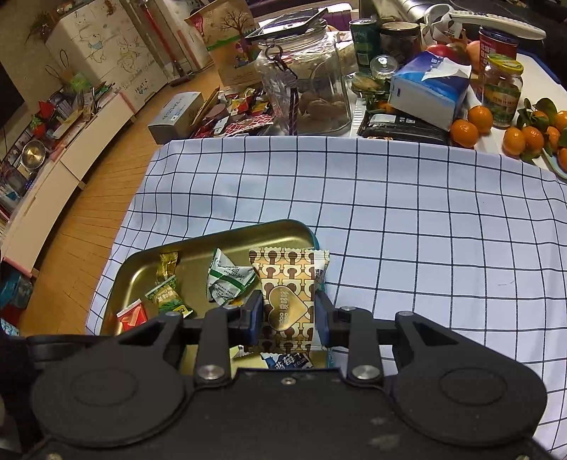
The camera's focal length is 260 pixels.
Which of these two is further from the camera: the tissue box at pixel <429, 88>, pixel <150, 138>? Pixel <150, 138>
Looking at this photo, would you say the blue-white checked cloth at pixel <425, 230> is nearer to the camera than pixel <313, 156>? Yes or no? Yes
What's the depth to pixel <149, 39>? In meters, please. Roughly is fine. 1.65 meters
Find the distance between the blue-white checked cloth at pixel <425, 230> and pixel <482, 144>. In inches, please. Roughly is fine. 7 inches
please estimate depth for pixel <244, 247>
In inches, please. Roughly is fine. 13 inches
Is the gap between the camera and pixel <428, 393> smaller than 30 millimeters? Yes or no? No
